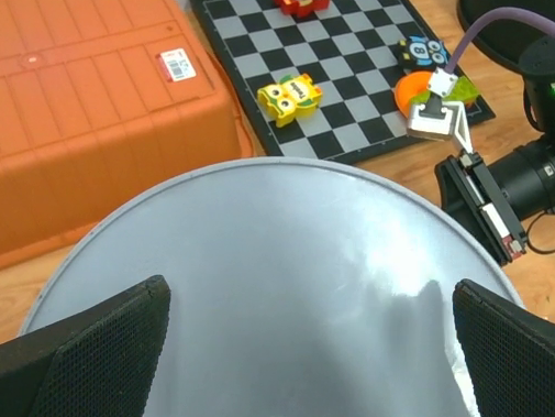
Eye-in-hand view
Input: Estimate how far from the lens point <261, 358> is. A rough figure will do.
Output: 151 mm
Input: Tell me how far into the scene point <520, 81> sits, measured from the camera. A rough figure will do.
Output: 693 mm
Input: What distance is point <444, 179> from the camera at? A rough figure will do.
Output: 388 mm
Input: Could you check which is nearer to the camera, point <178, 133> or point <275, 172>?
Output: Point <275, 172>
